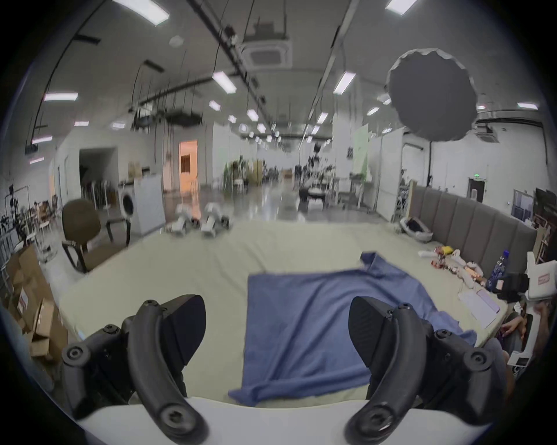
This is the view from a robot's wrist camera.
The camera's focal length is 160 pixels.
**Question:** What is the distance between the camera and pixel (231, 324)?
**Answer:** Roughly 0.367 meters from the viewpoint.

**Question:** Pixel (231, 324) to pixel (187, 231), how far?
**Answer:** Somewhere around 0.815 meters.

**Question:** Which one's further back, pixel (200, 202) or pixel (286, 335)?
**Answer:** The more distant is pixel (200, 202).

